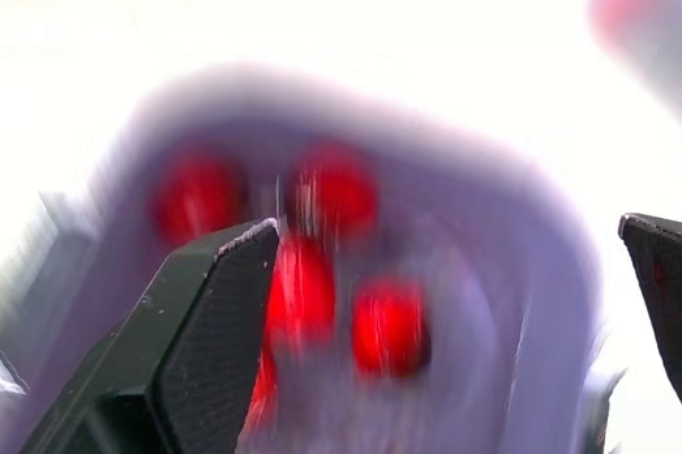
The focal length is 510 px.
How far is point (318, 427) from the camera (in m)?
0.172
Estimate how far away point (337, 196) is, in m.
0.171
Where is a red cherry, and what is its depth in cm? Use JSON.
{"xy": [390, 339], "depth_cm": 17.6}
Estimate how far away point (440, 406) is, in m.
0.180
